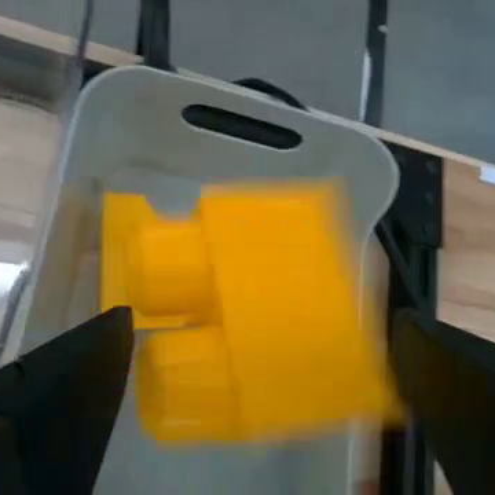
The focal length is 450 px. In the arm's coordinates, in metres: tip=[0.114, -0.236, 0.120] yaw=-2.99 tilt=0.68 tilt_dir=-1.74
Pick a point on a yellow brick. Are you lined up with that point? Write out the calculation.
Yellow brick: at (244, 314)
Spot straight below the gripper: (250, 330)
Offset right in the image ≈ -0.001 m
Offset up in the image ≈ 0.004 m
Image right, in the arm's axes = (cos(yaw), sin(yaw)) = (cos(-2.99), sin(-2.99)) = (-0.989, -0.151)
Image up, in the arm's axes = (-sin(yaw), cos(yaw)) = (0.151, -0.989)
Move = offset right × image right + offset up × image up = -0.001 × (-0.989, -0.151) + 0.004 × (0.151, -0.989) = (0.002, -0.004) m
Target = tip + move = (0.114, -0.236) + (0.002, -0.004) = (0.116, -0.240) m
Length of the move = √(0.002² + (-0.004)²) = 0.004 m
Lined up (within 0.02 m)? 0.004 < 0.02, so yes
